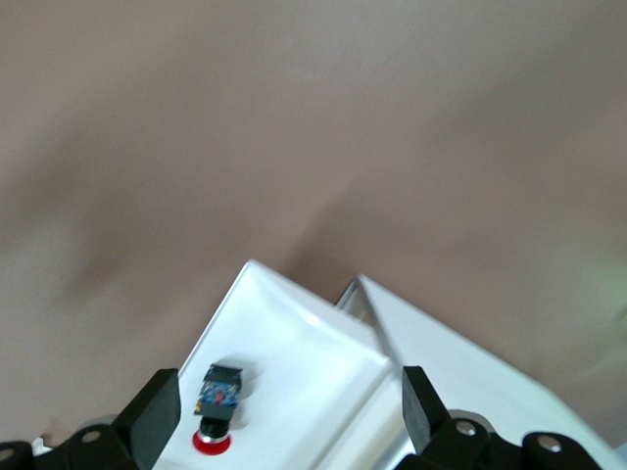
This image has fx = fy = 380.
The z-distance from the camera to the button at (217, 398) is 13.9 inches.
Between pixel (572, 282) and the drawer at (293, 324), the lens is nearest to the drawer at (293, 324).
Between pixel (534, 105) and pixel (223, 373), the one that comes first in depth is pixel (223, 373).
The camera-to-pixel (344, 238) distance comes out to 19.6 inches.
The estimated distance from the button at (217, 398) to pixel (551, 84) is 20.5 inches.
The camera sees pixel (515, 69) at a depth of 17.9 inches.
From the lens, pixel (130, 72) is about 17.3 inches away.
